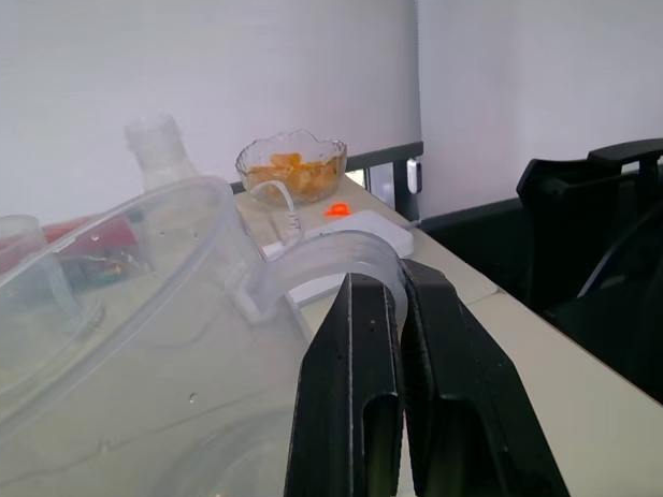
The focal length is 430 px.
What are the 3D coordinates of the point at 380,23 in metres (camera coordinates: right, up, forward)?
(0.100, 0.455, 0.840)

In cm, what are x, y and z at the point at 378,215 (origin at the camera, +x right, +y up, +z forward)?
(5.4, 3.8, 47.6)

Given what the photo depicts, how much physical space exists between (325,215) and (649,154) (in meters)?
0.55

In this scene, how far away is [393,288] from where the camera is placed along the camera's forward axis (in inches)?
3.15

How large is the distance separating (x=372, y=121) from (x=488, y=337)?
2.917 ft

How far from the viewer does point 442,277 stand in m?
0.08

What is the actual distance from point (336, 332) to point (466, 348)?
0.068 ft

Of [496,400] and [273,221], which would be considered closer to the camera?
[496,400]

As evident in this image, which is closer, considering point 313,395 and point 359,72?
point 313,395

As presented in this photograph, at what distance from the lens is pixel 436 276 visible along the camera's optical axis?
0.275 feet

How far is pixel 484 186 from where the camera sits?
35.49 inches

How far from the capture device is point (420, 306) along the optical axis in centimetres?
7.4

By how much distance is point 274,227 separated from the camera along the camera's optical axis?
1.785ft

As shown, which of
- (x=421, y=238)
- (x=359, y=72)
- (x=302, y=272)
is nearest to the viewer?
(x=302, y=272)

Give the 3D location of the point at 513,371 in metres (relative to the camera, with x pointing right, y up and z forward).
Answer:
(0.028, -0.019, 0.065)

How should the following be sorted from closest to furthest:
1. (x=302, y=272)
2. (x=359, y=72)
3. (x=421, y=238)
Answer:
(x=302, y=272)
(x=421, y=238)
(x=359, y=72)

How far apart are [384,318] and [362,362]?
1.0 cm

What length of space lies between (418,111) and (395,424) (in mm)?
955

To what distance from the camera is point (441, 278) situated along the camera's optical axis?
8.3cm

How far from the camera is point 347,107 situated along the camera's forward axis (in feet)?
2.88

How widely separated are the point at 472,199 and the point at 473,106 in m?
0.20

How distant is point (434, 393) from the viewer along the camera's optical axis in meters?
0.06
